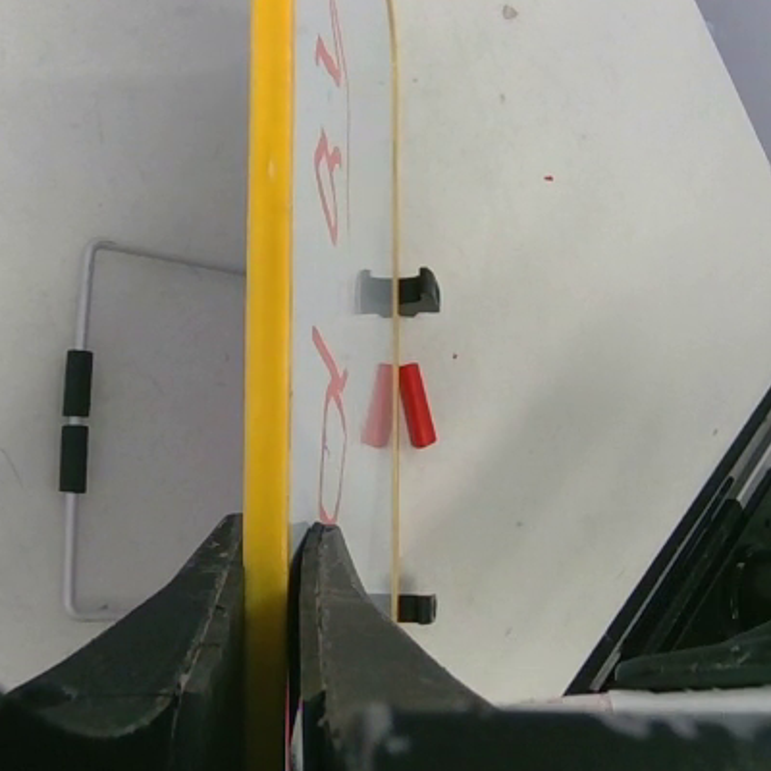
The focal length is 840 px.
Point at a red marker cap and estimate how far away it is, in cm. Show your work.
Position in the image: (415, 405)
Opposite edges: (407, 365), (425, 446)
Size in pixels = sqrt((425 - 407)^2 + (446 - 365)^2) = 83 px
Real size: about 4.1 cm
Depth = focal length * real size / size in pixels = 840 * 4.1 / 83 = 41.5 cm
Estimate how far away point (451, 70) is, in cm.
45.2
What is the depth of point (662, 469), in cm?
53.0
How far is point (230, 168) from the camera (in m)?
0.375
